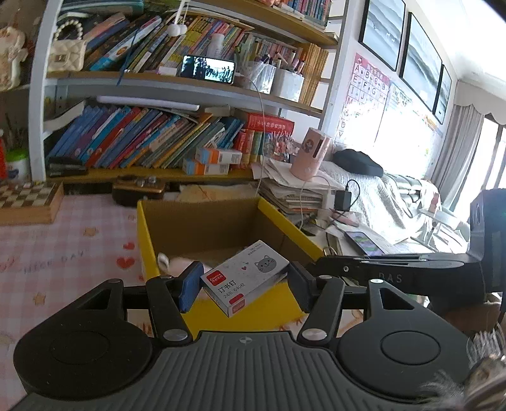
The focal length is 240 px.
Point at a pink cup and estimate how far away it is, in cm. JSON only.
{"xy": [311, 155], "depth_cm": 70.0}
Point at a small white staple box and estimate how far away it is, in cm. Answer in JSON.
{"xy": [253, 268], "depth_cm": 14.7}
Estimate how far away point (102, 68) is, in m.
0.473
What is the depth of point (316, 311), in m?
0.073
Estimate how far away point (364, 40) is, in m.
1.020
